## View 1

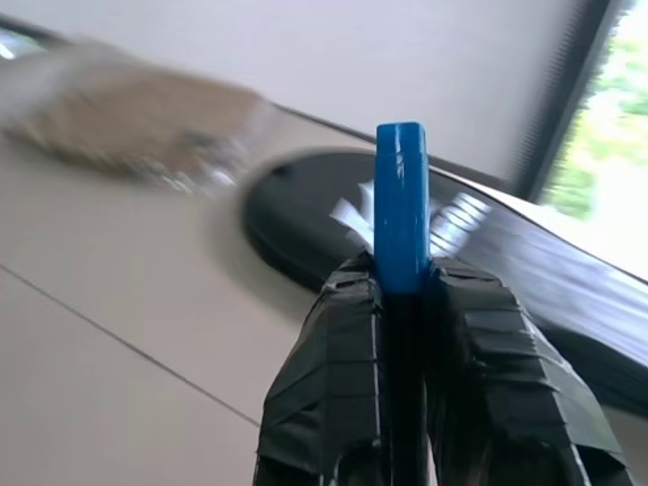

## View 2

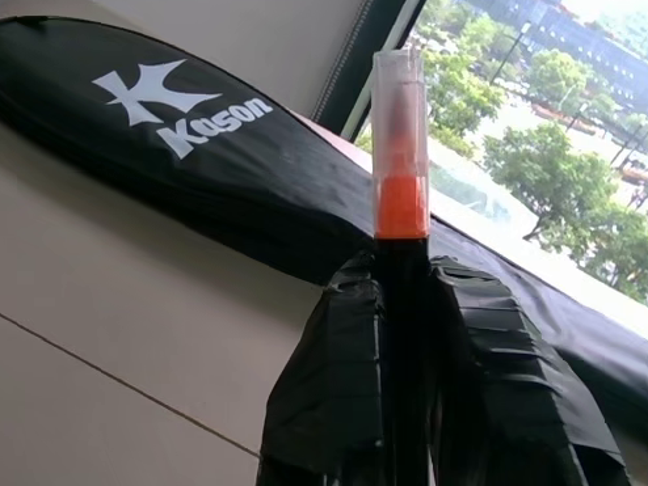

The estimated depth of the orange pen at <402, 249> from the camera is 9 centimetres.
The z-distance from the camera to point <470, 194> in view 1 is 43 centimetres.
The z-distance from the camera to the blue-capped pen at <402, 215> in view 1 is 9 centimetres.
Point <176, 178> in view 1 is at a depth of 45 centimetres.
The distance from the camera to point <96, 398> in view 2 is 20 centimetres.
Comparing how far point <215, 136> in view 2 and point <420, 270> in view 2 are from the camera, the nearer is point <420, 270> in view 2.
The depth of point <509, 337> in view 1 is 7 centimetres.
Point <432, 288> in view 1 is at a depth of 9 centimetres.
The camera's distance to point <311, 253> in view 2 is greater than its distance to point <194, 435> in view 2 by 11 centimetres.
